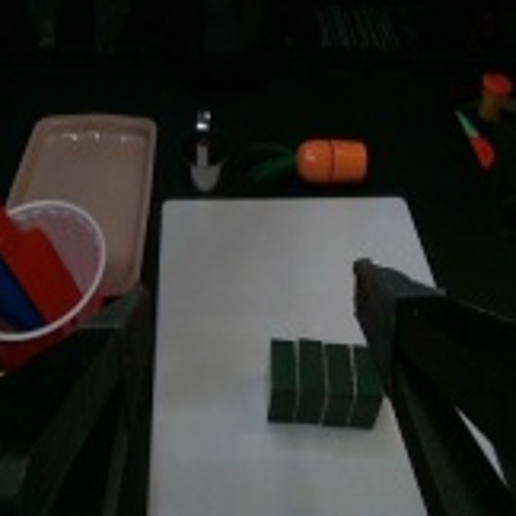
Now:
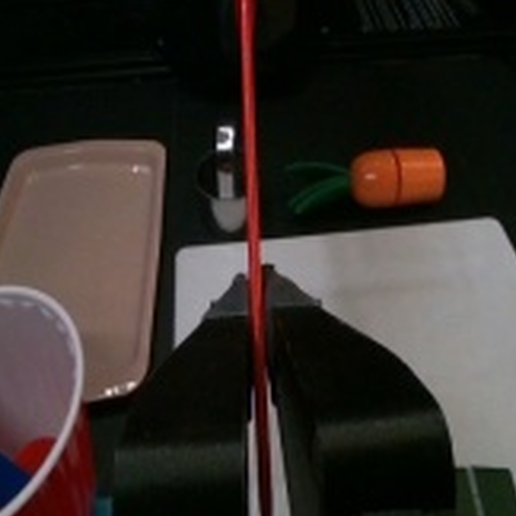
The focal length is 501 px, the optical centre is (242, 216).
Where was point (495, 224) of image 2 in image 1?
[401, 201]
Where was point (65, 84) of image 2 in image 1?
[76, 66]
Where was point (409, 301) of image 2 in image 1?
[331, 249]
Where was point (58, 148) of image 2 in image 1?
[72, 117]
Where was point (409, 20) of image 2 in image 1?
[359, 39]
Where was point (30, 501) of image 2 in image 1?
[75, 318]
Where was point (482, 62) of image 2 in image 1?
[412, 79]
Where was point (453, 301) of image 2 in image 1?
[363, 252]
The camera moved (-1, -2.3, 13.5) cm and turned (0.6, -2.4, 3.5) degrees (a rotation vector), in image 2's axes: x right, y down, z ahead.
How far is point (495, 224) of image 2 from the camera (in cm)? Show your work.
In image 1: (401, 201)
Lens distortion: small
With the camera's turn undone = (401, 201) rotated by (-0.6, 2.4, -3.5) degrees = (423, 196)
Shift in x = 423 − 495 = -72 px
Pixels from centre = 423 − 242 = 181 px
Depth = (focal length × move right − pixels from centre × move ahead) ÷ shift = (501 × (-1) − 181 × 13.5) ÷ (-72) = (-501 − 2443.5) ÷ (-72) = -2944.5 ÷ (-72) = 40.9 cm
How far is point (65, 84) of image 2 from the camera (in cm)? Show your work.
In image 1: (76, 66)
Lens distortion: small, but non-square pixels can throw off triangulation
Depth ≈ 54.6 cm
